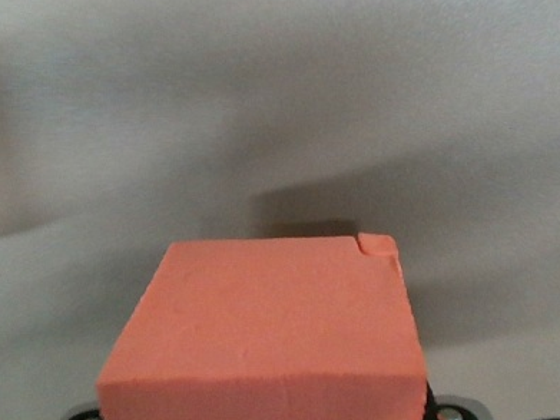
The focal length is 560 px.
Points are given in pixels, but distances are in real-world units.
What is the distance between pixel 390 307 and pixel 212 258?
0.050 meters

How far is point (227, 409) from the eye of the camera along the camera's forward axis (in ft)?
0.352

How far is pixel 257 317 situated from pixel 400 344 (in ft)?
0.102

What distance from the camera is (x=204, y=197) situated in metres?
0.181

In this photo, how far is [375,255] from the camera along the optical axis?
0.145m

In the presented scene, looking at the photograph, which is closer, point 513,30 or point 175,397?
point 175,397

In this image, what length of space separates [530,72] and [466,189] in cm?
4.1

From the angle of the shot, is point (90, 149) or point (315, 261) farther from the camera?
point (90, 149)

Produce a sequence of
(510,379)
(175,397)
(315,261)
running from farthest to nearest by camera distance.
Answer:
(510,379) > (315,261) > (175,397)

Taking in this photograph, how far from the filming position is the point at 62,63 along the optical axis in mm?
169

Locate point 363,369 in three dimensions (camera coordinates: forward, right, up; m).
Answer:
(0.104, 0.015, -0.029)

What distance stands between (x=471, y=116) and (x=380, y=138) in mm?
28

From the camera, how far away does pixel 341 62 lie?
16.1 centimetres

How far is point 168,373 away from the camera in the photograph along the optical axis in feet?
0.351

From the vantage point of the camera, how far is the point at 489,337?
0.621 feet

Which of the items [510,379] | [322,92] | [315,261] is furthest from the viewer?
[510,379]

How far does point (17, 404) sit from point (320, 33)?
174mm

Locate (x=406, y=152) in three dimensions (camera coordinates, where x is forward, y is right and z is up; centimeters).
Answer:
(16.9, 3.9, 1.8)

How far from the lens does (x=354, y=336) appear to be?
0.113 meters

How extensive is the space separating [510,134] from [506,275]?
4.8 centimetres

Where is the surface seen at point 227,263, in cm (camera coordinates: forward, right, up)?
(14.7, -1.3, -1.3)

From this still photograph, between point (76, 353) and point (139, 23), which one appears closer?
point (139, 23)

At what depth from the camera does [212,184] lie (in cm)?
17.9
